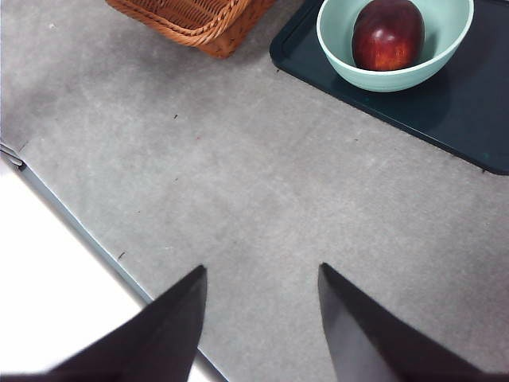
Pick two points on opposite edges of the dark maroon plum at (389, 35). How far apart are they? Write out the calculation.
Actual size: about 5.6 cm
Endpoints: (353, 35), (423, 35)
Apparent size = 423 - 353 = 70 px
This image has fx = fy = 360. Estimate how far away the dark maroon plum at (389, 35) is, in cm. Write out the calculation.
Depth = focal length * actual size / apparent size = 360 * 5.6 / 70 = 28.8 cm
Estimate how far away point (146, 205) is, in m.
0.364
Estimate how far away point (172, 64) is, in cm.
42.8
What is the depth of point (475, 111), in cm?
30.1
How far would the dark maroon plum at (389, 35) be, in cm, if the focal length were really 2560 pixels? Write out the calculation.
Depth = focal length * actual size / apparent size = 2560 * 5.6 / 70 = 204.8 cm
